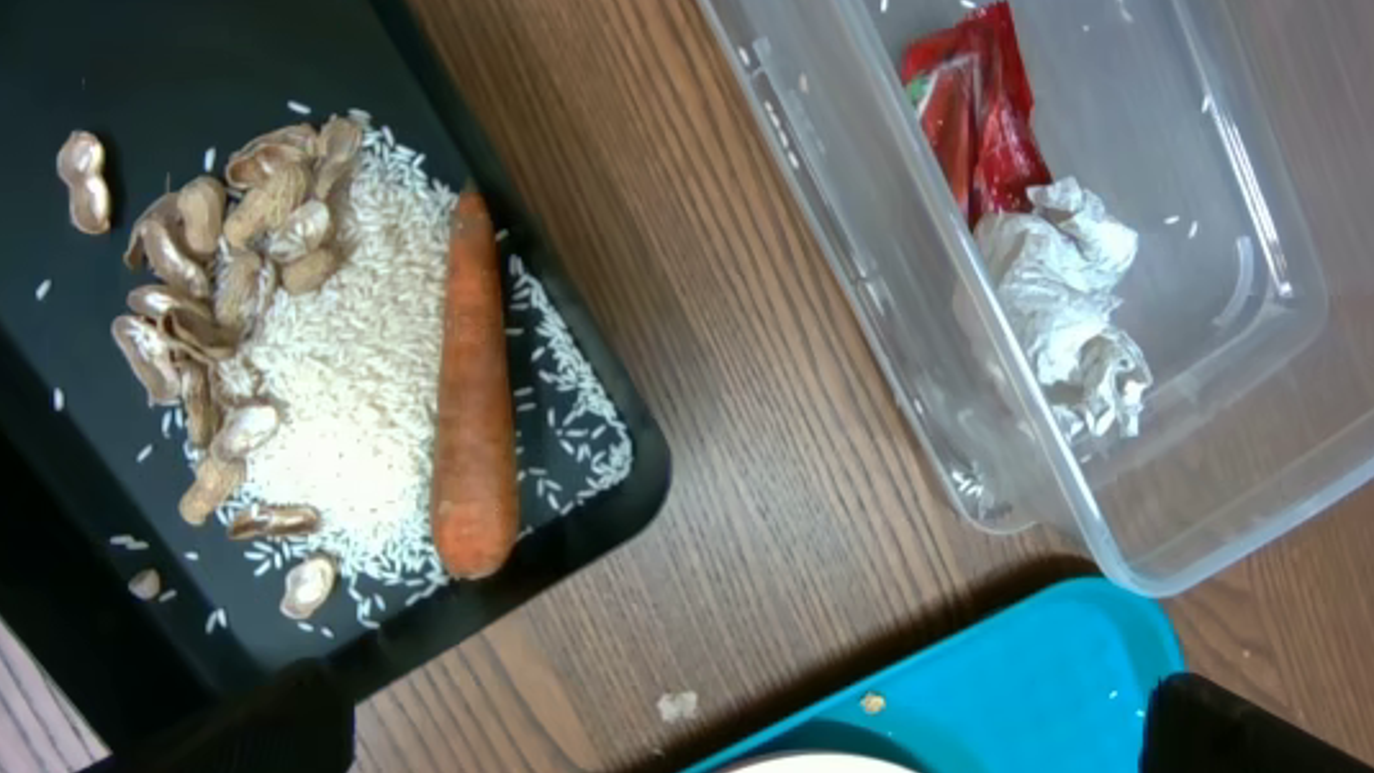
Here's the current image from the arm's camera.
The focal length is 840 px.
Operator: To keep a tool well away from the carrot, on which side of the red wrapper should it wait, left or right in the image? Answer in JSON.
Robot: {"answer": "right"}
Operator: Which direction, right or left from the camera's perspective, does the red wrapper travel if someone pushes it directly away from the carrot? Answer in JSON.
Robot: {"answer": "right"}
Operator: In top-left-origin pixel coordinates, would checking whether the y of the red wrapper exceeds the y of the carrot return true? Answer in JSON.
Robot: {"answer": "no"}
